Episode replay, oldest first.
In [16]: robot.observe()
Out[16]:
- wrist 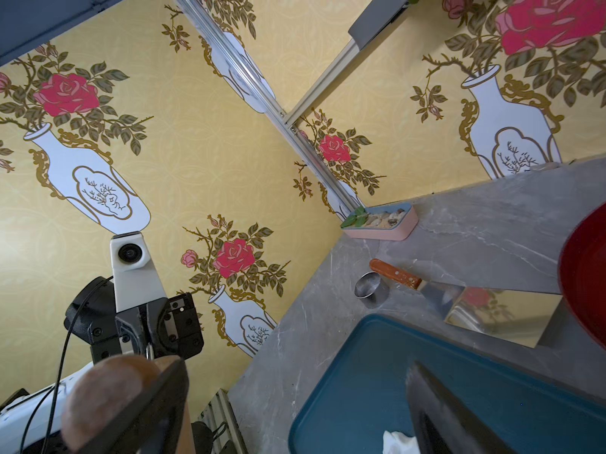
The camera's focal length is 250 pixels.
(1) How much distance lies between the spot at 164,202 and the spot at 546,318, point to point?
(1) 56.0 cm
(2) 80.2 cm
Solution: 2
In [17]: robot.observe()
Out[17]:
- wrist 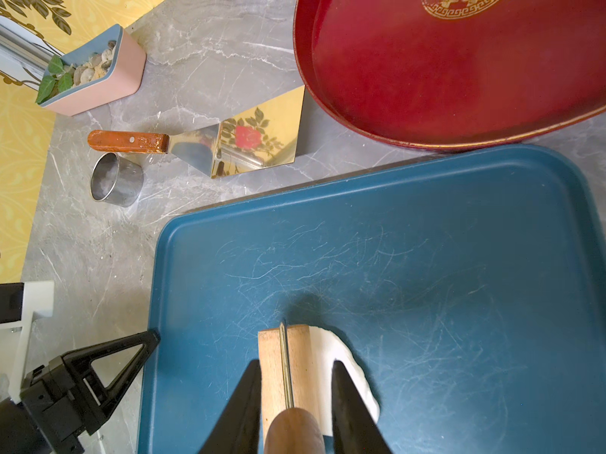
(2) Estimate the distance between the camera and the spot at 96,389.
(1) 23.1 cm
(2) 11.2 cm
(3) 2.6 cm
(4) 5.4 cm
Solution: 1
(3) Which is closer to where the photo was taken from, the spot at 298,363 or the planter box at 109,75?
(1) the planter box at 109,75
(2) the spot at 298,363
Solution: 2
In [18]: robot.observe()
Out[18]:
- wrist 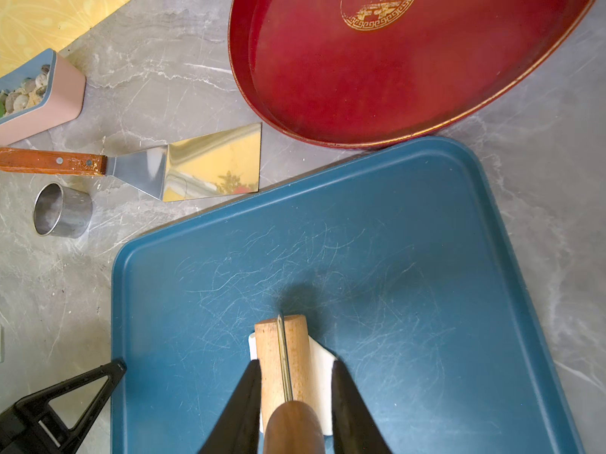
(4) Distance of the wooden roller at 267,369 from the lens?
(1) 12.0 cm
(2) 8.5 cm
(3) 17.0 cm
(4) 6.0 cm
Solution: 3
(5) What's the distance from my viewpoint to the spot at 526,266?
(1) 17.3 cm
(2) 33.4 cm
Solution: 1
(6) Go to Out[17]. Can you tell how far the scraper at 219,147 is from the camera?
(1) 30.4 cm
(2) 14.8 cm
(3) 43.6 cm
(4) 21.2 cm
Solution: 1
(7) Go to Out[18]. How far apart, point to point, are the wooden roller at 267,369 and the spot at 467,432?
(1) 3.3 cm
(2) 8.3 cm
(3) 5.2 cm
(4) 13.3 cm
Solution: 4
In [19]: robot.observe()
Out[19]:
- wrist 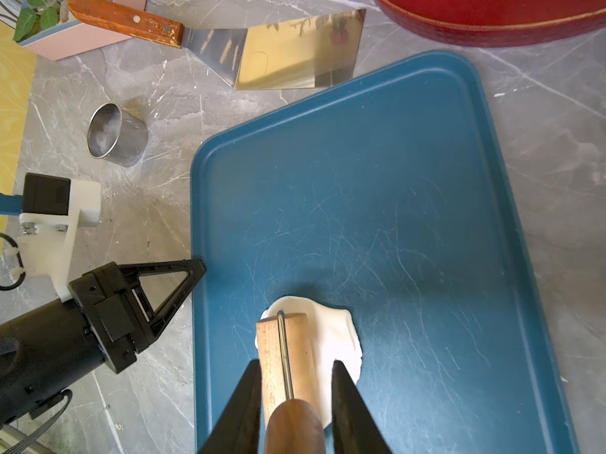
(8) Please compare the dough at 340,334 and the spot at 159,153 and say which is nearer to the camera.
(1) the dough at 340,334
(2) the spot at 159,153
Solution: 1
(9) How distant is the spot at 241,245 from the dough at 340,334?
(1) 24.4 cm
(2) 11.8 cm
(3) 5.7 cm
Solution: 2
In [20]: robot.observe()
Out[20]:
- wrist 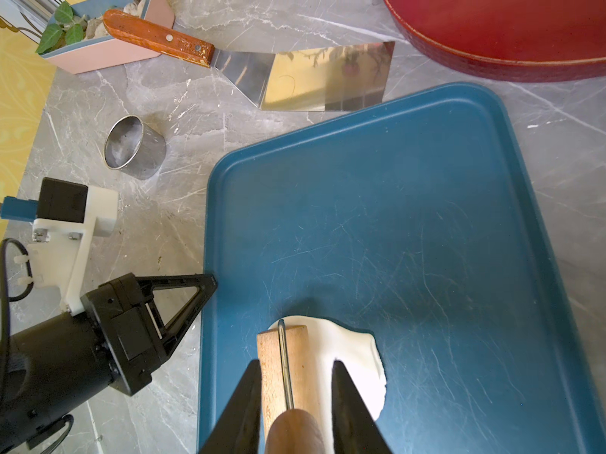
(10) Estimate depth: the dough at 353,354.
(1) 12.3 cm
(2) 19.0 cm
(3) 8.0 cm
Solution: 2
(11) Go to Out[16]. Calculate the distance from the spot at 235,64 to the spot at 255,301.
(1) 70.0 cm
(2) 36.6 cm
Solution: 1
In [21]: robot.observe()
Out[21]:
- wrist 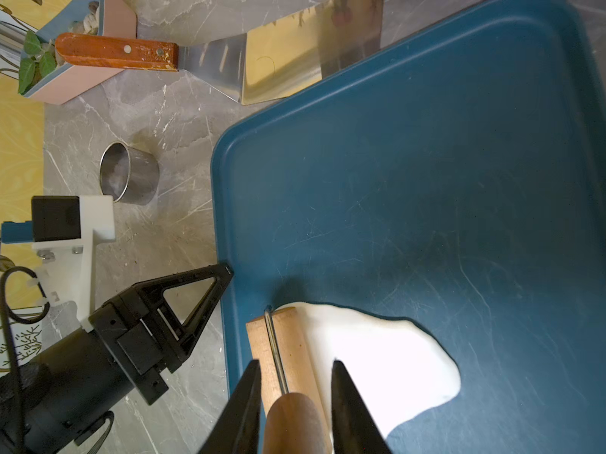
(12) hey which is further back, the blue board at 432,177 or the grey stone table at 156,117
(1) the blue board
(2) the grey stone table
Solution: 2
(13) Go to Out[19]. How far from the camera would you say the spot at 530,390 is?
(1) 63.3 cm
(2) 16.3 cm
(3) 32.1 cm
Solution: 2
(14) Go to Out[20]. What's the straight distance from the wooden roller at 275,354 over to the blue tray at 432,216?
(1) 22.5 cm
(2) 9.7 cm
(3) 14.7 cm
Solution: 3
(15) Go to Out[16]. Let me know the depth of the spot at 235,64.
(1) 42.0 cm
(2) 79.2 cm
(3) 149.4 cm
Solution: 2
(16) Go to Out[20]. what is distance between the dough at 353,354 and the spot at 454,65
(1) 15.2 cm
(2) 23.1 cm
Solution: 2
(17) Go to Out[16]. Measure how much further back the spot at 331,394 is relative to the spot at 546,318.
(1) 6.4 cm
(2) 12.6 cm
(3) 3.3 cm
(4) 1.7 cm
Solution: 2
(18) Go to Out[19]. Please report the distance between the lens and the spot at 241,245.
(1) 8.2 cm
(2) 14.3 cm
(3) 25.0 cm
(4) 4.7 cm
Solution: 3
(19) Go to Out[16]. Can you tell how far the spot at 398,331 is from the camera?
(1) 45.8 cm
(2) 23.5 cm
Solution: 1
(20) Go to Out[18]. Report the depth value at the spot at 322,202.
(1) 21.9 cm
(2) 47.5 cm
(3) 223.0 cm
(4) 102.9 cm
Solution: 1
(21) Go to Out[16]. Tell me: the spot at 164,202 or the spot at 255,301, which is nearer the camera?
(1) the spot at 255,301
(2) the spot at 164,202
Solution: 2
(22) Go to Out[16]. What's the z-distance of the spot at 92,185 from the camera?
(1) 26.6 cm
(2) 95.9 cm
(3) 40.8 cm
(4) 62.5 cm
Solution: 4
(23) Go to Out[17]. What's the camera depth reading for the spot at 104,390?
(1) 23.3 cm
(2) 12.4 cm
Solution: 1
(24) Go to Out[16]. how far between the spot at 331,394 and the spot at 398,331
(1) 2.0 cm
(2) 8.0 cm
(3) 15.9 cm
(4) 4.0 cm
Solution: 3
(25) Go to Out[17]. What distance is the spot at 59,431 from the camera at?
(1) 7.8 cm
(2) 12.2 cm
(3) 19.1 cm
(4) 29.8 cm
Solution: 3
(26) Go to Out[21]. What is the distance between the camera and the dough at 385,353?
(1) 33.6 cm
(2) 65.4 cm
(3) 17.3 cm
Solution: 3
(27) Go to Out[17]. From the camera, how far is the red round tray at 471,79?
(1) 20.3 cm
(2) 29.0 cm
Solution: 1
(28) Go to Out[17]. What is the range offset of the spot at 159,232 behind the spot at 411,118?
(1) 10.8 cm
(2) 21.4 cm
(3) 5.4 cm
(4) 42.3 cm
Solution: 1
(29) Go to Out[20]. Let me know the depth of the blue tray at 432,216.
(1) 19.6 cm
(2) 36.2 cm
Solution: 1
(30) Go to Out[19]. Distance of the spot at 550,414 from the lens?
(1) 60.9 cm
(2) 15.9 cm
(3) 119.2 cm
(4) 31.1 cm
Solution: 2
